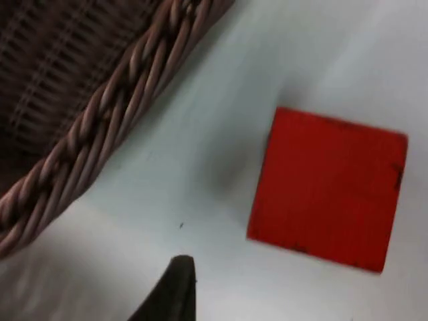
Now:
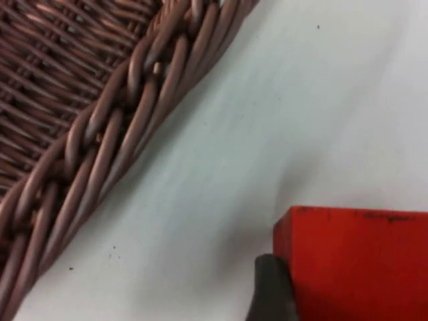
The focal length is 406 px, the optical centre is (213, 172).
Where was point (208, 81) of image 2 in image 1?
[222, 27]
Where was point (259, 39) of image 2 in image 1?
out of view
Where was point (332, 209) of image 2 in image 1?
[306, 123]
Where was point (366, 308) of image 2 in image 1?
[324, 189]
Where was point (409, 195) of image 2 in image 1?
[379, 122]
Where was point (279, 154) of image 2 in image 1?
[277, 88]
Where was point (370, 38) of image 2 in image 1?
out of view
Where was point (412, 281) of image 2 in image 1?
[358, 172]
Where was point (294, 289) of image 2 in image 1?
on the gripper
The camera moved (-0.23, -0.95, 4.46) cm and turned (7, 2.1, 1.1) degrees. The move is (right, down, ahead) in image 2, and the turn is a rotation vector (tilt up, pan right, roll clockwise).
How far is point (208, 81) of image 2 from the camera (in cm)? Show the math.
Same point in image 1: (222, 27)
Lens distortion: small
Without the rotation = (222, 27) rotated by (-7, -2.1, -1.1) degrees = (205, 81)
Shift in x = 205 − 208 = -3 px, too small to triangulate
Depth by eye ≈ 17.0 cm
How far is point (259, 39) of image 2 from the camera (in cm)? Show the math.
Same point in image 1: out of view, so can't triangulate
Depth by eye ≈ 17.3 cm
